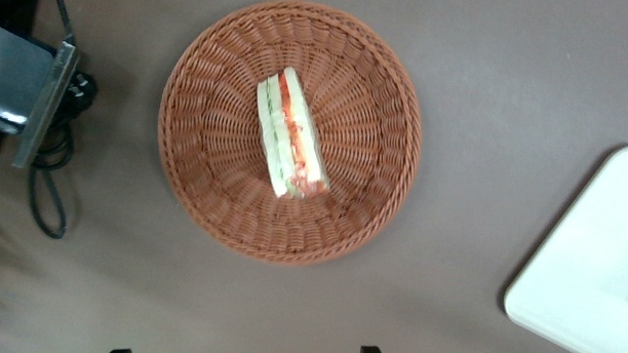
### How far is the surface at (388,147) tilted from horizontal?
61°

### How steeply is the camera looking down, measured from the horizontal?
77°

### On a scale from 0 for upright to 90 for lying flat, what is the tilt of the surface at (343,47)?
28°

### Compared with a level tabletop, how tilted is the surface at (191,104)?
59°

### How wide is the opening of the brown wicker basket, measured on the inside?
0.275m

